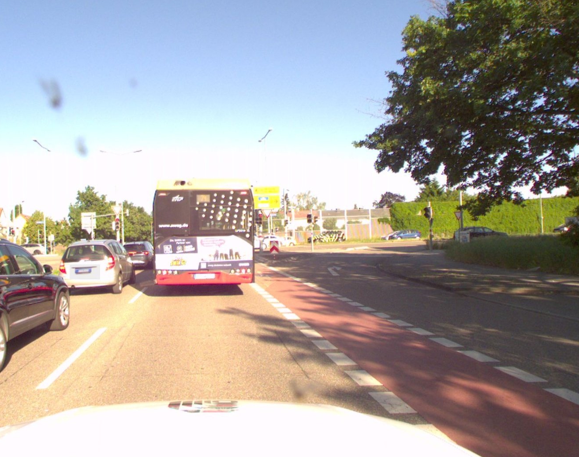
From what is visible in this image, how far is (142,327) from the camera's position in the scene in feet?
23.1

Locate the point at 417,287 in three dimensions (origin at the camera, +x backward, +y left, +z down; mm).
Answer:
(-13268, -3435, 1698)

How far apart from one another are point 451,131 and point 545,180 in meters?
5.03

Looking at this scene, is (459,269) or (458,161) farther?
(458,161)

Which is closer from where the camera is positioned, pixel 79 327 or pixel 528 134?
pixel 79 327

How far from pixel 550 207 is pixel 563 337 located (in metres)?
80.8

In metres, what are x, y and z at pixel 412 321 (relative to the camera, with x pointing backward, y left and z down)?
(-8.19, -2.04, 1.63)

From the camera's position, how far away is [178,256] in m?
10.3

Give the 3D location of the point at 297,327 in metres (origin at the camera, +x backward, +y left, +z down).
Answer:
(-7.34, -0.05, 1.64)

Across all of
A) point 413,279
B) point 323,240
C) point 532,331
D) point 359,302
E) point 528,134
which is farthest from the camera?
point 323,240

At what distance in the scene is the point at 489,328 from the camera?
7.81 metres

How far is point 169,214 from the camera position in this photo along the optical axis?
10267 mm

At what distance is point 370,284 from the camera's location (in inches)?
555

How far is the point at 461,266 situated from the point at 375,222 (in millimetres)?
53547

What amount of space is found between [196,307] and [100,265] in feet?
14.0

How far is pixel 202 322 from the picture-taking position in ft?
24.3

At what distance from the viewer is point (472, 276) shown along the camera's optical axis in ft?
46.9

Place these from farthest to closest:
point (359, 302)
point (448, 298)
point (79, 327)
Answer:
point (448, 298), point (359, 302), point (79, 327)

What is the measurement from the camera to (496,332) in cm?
749

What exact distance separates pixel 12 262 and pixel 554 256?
52.8 feet

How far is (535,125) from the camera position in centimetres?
1553

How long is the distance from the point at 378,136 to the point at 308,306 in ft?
29.3

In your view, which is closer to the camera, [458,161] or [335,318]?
[335,318]
